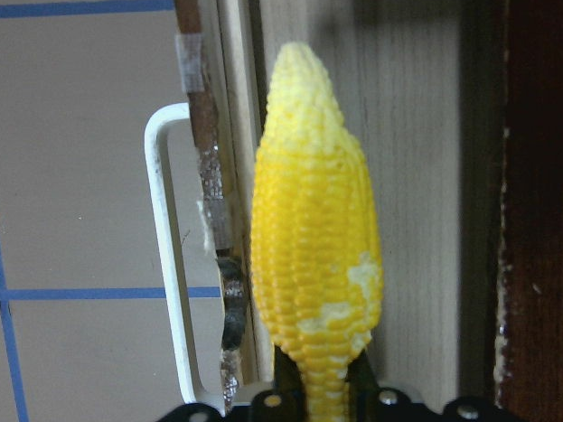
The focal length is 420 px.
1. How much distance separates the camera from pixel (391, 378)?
about 252 mm
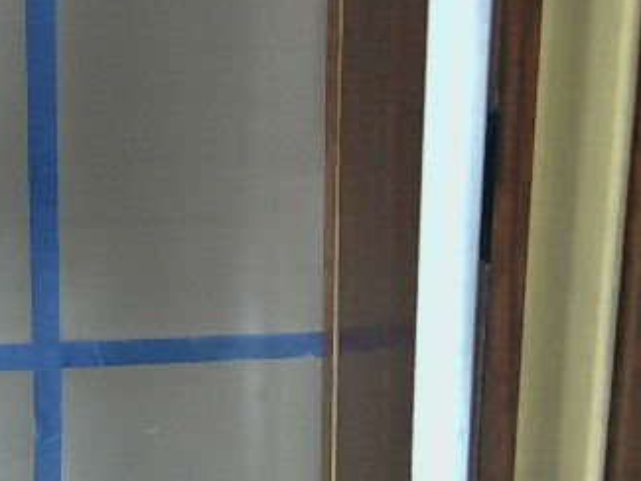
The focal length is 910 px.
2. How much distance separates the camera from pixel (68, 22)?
about 302 mm
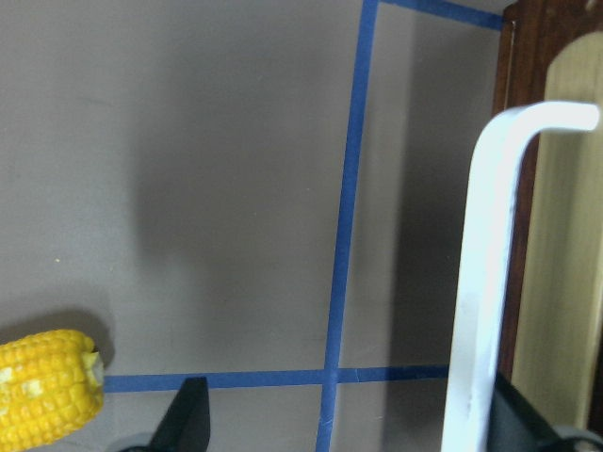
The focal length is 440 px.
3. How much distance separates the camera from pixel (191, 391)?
about 134 mm
